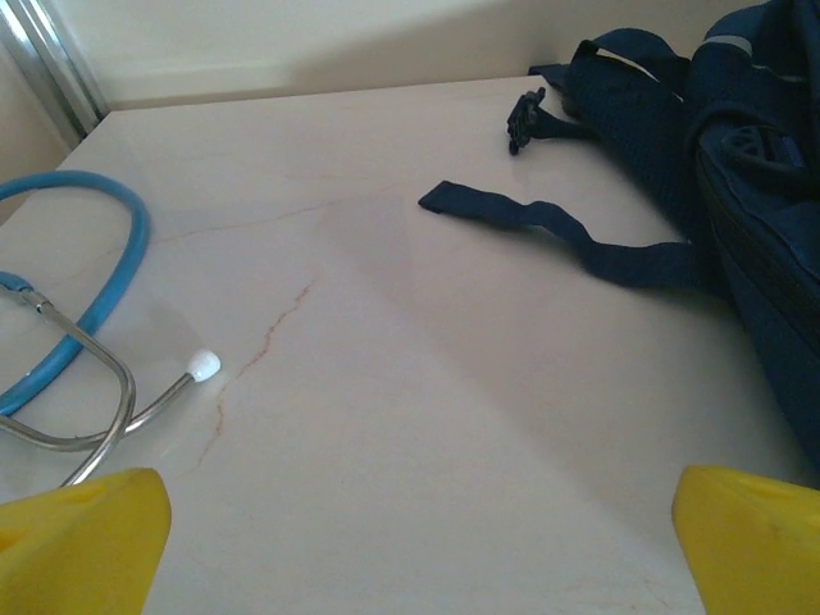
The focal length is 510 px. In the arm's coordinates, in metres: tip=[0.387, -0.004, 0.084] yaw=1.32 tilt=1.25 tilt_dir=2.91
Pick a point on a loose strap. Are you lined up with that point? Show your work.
Loose strap: at (555, 218)
Where the gripper would land, going straight down: (437, 608)
Gap right in the image ≈ 0.066 m
Gap up in the image ≈ 0.163 m
Image right, in the arm's axes = (cos(yaw), sin(yaw)) = (cos(1.32), sin(1.32)) = (0.248, 0.969)
Image up, in the arm's axes = (-sin(yaw), cos(yaw)) = (-0.969, 0.248)
Move = gap right × image right + gap up × image up = 0.066 × (0.248, 0.969) + 0.163 × (-0.969, 0.248) = (-0.142, 0.104) m
Target = tip + move = (0.387, -0.004) + (-0.142, 0.104) = (0.245, 0.100) m
Length of the move = √((-0.142)² + 0.104²) = 0.176 m
Lined up (within 0.02 m)? 0.176 ≥ 0.02, so no
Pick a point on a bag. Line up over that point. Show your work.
Bag: at (750, 168)
Where the gripper would land, going straight down: (437, 608)
Gap right in the image ≈ 0.135 m
Gap up in the image ≈ 0.140 m
Image right, in the arm's axes = (cos(yaw), sin(yaw)) = (cos(1.32), sin(1.32)) = (0.248, 0.969)
Image up, in the arm's axes = (-sin(yaw), cos(yaw)) = (-0.969, 0.248)
Move = gap right × image right + gap up × image up = 0.135 × (0.248, 0.969) + 0.140 × (-0.969, 0.248) = (-0.102, 0.166) m
Target = tip + move = (0.387, -0.004) + (-0.102, 0.166) = (0.285, 0.162) m
Length of the move = √((-0.102)² + 0.166²) = 0.195 m
Lined up already (within 0.02 m)? 0.195 ≥ 0.02, so no
